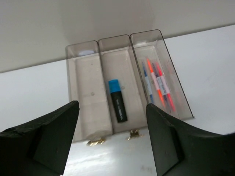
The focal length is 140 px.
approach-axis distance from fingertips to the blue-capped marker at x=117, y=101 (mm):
109
